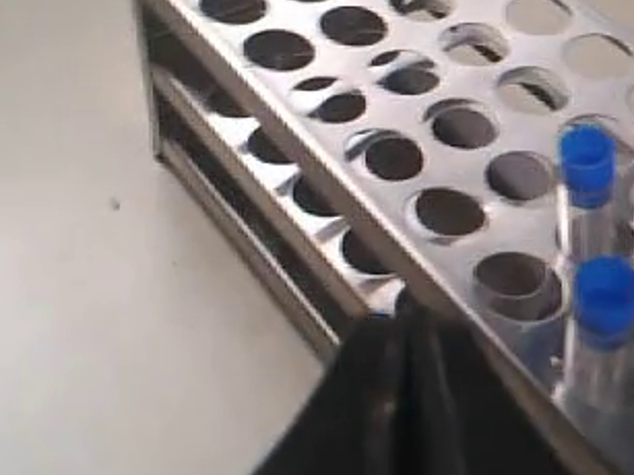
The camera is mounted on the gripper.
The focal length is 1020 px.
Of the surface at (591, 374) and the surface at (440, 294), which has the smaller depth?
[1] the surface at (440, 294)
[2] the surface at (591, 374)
[2] the surface at (591, 374)

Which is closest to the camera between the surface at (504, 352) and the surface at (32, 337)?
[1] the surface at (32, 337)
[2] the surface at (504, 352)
[2] the surface at (504, 352)

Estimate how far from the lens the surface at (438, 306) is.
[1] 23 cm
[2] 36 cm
[1] 23 cm

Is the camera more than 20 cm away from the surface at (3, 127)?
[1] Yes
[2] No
[1] Yes

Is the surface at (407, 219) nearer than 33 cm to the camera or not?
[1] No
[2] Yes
[2] Yes

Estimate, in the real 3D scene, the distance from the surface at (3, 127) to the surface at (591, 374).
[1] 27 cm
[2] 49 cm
[1] 27 cm

